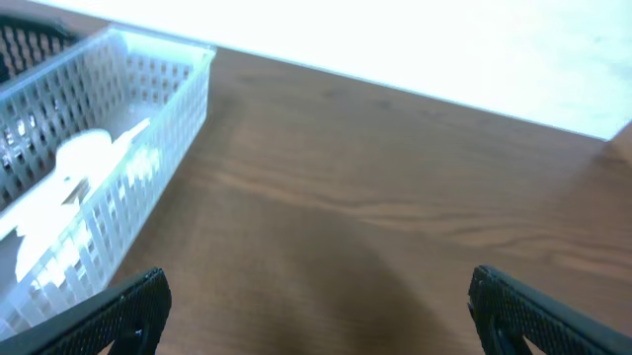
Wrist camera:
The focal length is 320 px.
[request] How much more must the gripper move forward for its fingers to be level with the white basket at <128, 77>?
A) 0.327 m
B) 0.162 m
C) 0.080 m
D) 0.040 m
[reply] A) 0.327 m
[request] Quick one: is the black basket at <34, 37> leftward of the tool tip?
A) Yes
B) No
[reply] A) Yes
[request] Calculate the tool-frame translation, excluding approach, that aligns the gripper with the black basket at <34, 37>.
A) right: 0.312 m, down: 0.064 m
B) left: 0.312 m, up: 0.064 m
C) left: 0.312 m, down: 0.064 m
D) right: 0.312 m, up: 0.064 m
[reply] B) left: 0.312 m, up: 0.064 m
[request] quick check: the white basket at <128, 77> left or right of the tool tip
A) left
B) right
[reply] A) left
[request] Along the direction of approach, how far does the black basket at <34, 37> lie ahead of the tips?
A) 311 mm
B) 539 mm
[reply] A) 311 mm
